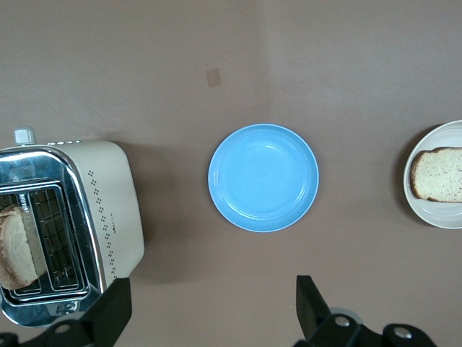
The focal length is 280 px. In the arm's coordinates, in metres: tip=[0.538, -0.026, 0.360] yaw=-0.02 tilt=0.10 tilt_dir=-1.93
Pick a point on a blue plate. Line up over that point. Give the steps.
Blue plate: pixel (263, 173)
Where the gripper would land: (234, 174)
Error right in the image ≈ 0.054 m
Error up in the image ≈ 0.002 m
Image right, in the arm's axes = (cos(yaw), sin(yaw)) = (cos(-0.02), sin(-0.02)) = (1.000, -0.020)
Image up, in the arm's axes = (-sin(yaw), cos(yaw)) = (0.020, 1.000)
Move = error right * image right + error up * image up = 0.054 * (1.000, -0.020) + 0.002 * (0.020, 1.000) = (0.054, 0.001) m
Goal = tip + move = (0.538, -0.026) + (0.054, 0.001) = (0.592, -0.025) m
Length of the move = sqrt(0.054^2 + 0.001^2) = 0.054 m
Lined up before the move (within 0.02 m)? 0.054 >= 0.02, so no
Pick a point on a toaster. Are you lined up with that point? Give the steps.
Toaster: pixel (73, 186)
Where the gripper would land: (234, 174)
Error right in the image ≈ -0.198 m
Error up in the image ≈ 0.018 m (measured parallel to the ground, though from here the point appears below the landing spot)
Image right, in the arm's axes = (cos(yaw), sin(yaw)) = (cos(-0.02), sin(-0.02)) = (1.000, -0.020)
Image up, in the arm's axes = (-sin(yaw), cos(yaw)) = (0.020, 1.000)
Move = error right * image right + error up * image up = -0.198 * (1.000, -0.020) + 0.018 * (0.020, 1.000) = (-0.198, 0.022) m
Goal = tip + move = (0.538, -0.026) + (-0.198, 0.022) = (0.340, -0.004) m
Length of the move = sqrt((-0.198)^2 + 0.022^2) = 0.199 m
Lined up (within 0.02 m)? 0.199 >= 0.02, so no
